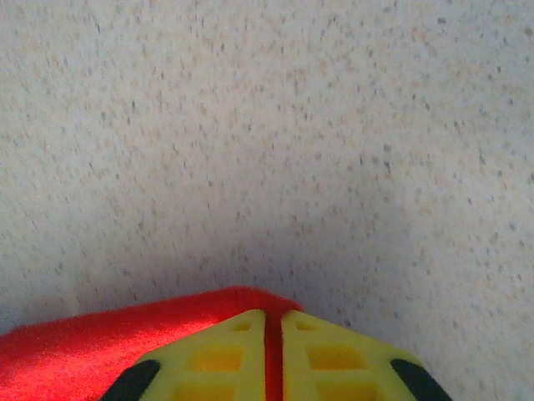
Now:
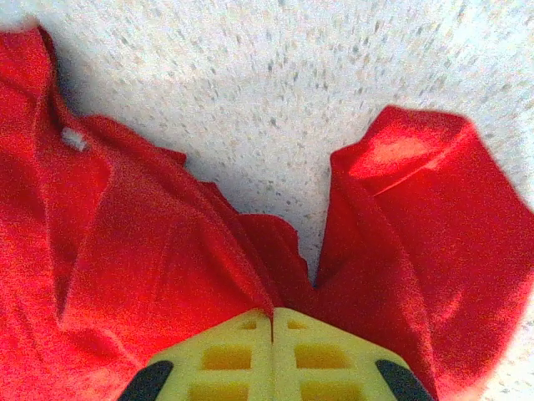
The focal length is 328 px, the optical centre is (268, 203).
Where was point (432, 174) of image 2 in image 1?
out of view
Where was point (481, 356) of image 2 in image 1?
out of view
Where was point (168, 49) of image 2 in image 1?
hidden
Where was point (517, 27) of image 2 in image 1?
out of view
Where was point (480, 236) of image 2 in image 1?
out of view
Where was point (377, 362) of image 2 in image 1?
on the gripper
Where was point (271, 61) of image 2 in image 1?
out of view
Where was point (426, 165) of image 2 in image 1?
out of view
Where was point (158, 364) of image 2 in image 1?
on the gripper
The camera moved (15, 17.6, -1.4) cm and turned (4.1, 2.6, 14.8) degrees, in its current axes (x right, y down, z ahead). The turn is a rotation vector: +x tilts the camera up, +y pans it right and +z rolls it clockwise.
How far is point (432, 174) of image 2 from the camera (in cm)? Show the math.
In image 1: out of view, so can't triangulate
Depth ≈ 17.1 cm
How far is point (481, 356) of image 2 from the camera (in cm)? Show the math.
In image 1: out of view, so can't triangulate
Depth ≈ 14.9 cm
